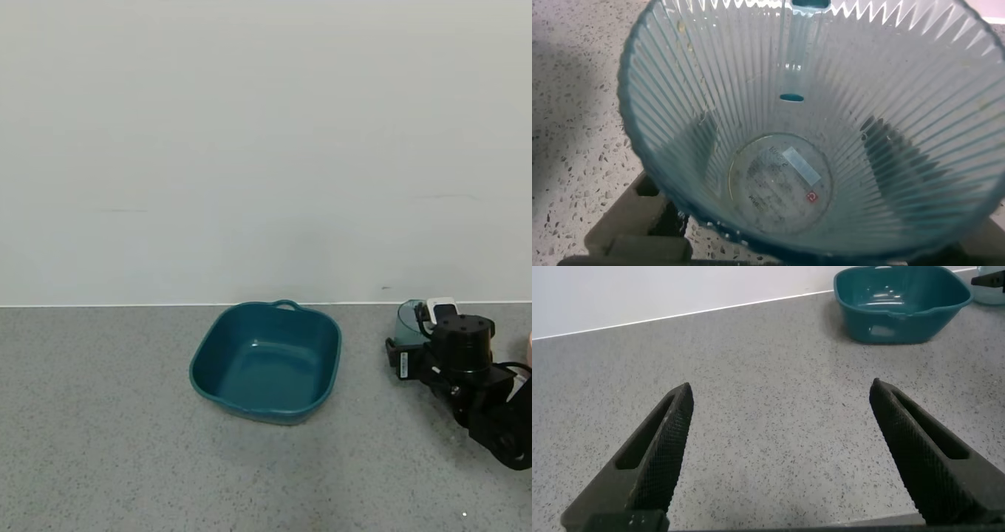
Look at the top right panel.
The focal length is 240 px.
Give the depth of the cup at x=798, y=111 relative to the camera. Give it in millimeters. Approximately 149 mm
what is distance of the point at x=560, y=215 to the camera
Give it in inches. Approximately 5.3 in
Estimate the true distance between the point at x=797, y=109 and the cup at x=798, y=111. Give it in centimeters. Approximately 0.1 cm
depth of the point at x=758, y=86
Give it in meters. Approximately 0.138 m
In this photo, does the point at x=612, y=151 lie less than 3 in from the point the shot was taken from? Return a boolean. False
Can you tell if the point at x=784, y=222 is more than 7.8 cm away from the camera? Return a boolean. True
